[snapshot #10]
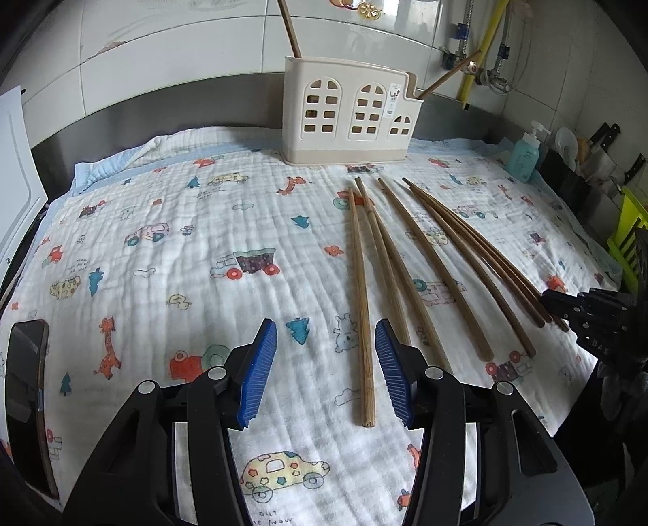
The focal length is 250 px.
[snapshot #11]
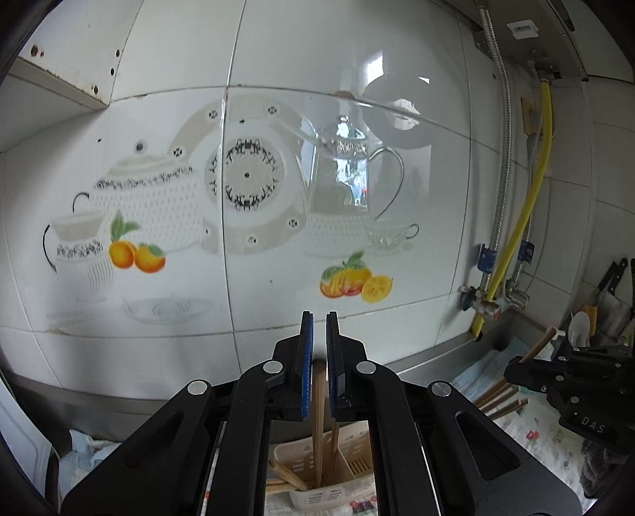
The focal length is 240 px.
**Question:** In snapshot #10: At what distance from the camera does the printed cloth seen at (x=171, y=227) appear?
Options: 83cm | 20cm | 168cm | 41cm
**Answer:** 20cm

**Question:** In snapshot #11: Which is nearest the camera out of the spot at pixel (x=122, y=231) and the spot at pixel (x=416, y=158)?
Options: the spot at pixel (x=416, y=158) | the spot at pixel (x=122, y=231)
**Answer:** the spot at pixel (x=122, y=231)

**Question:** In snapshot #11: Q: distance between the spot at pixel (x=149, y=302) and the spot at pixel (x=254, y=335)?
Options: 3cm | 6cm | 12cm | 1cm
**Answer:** 12cm

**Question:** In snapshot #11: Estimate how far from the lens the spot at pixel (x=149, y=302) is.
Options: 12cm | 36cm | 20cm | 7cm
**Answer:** 20cm

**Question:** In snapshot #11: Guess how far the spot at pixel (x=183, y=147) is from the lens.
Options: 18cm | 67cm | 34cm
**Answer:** 18cm

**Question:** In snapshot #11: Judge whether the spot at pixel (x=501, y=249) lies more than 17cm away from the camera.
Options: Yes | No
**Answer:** Yes

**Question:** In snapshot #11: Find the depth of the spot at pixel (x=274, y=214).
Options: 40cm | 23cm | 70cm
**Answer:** 23cm

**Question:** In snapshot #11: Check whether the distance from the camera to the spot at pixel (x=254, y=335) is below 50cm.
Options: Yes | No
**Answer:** Yes

